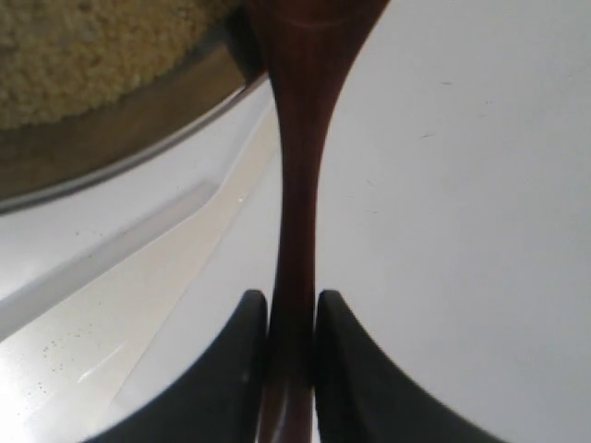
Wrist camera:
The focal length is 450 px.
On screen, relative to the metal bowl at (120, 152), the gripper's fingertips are lower.
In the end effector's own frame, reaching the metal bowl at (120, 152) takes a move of 3.2 cm to the left, 5.0 cm up and 1.7 cm back.
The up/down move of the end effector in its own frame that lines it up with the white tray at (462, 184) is 5.1 cm down.
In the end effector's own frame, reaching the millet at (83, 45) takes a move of 3.5 cm to the left, 6.9 cm up and 1.9 cm back.
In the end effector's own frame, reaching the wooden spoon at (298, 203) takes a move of 0.2 cm to the right, 3.4 cm up and 0.1 cm back.
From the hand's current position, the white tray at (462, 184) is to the right.
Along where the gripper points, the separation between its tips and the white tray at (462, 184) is 27.1 cm.
